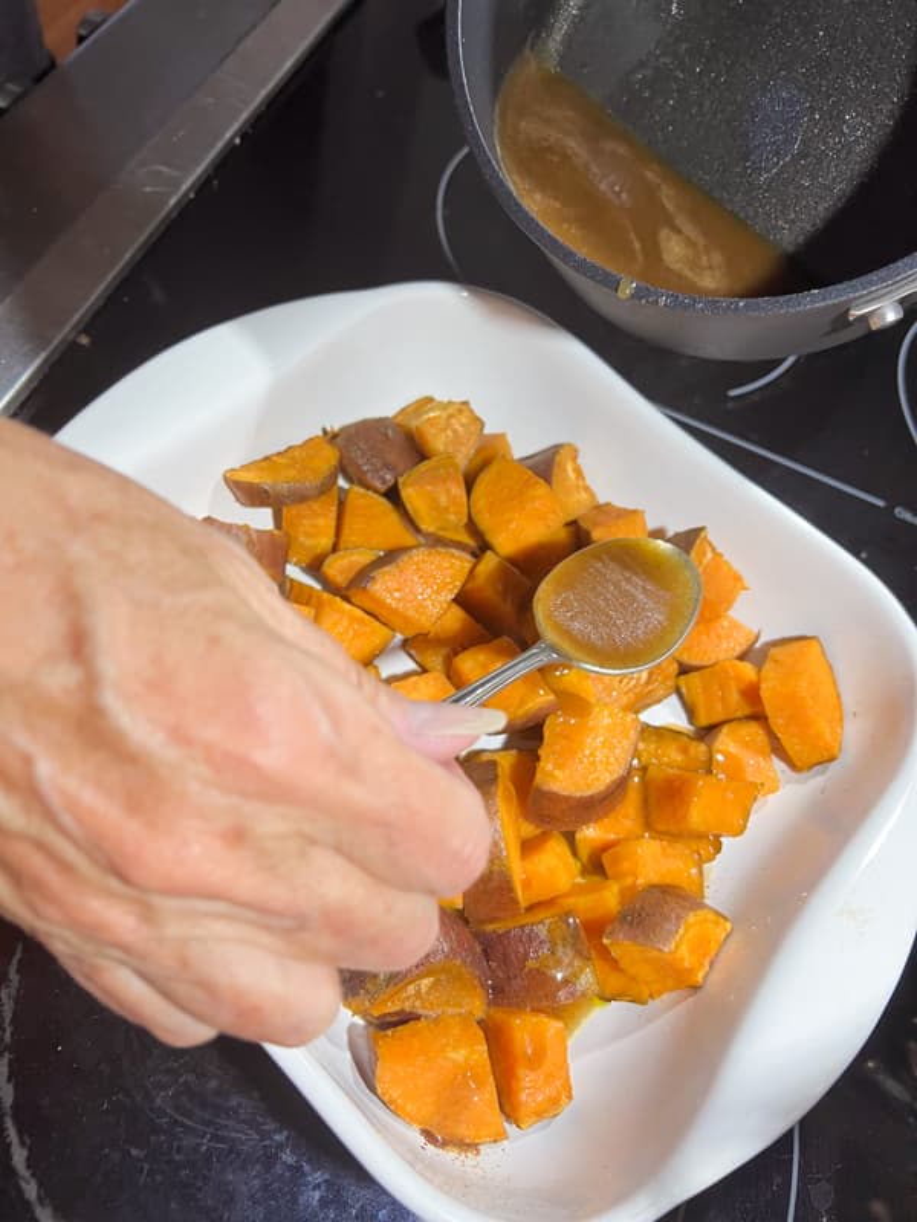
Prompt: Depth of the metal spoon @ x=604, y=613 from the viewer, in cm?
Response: Approx. 46.1 centimeters.

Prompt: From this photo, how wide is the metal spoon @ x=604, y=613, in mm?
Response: Approx. 35 millimeters.

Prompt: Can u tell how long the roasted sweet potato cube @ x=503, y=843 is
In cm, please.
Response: Approx. 4.3 centimeters.

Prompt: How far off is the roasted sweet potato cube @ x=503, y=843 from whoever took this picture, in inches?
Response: Approx. 17.4 inches.

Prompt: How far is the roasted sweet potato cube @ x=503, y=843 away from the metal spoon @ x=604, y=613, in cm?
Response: Approx. 6.9 centimeters.

